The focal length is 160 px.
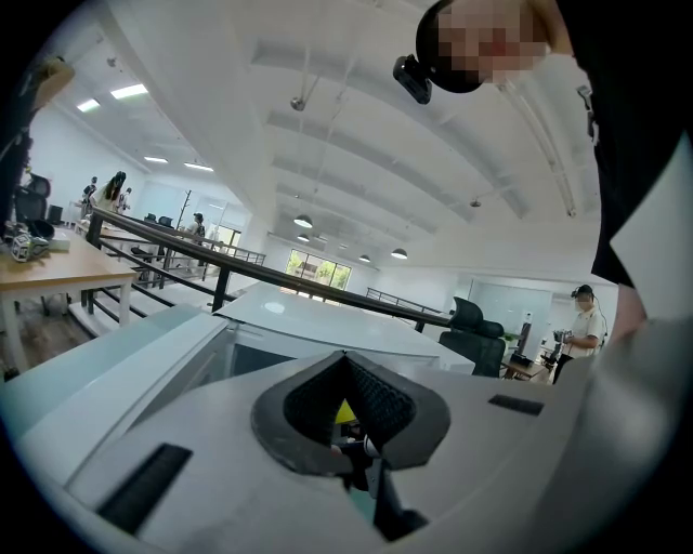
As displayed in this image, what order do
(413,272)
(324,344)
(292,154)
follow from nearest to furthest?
(324,344)
(292,154)
(413,272)

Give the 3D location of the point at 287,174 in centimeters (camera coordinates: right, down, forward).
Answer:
(-167.0, -291.9, 421.4)

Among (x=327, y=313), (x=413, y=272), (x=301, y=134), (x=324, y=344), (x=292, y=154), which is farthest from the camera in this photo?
(x=413, y=272)

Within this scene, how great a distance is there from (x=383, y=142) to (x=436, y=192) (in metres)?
1.708

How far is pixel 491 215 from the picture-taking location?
3076mm

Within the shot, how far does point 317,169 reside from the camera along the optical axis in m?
3.810

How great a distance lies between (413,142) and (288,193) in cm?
420.7

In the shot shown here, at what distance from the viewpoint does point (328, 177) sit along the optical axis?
4.083 meters

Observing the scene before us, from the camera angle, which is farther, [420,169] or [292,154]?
[292,154]

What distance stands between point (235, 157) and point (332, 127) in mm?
2081

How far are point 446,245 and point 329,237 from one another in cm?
393.7

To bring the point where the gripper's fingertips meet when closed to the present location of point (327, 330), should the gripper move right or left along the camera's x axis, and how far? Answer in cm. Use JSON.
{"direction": "left", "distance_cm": 3.4}

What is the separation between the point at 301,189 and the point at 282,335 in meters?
5.608

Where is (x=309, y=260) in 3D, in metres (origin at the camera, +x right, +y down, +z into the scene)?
(-1.265, -0.501, 5.728)

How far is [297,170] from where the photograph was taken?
393.5 centimetres

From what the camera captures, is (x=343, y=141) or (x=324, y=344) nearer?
(x=324, y=344)

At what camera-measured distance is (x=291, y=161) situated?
146.40 inches

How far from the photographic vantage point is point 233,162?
2.622 metres

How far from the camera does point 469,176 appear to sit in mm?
2435

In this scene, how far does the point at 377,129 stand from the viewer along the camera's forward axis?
230.3 centimetres

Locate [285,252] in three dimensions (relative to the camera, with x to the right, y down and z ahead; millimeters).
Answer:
(-2117, -773, 5618)

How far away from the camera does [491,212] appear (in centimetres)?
298.7

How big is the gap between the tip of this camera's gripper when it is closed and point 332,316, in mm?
237

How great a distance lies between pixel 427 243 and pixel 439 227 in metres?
0.749

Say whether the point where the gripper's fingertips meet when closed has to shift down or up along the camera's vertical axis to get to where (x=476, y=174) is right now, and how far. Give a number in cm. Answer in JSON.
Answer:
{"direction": "up", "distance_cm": 192.1}

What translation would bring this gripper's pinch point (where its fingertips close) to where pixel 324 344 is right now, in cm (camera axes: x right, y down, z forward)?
(-3.4, 3.7, 8.9)

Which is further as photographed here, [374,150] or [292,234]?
[292,234]
